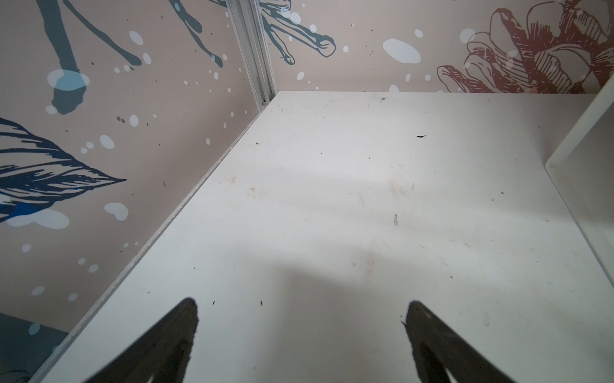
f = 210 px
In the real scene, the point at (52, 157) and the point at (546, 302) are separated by 17 inches, point to point.
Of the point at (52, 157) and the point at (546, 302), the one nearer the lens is the point at (546, 302).
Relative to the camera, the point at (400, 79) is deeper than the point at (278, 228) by 7 inches.
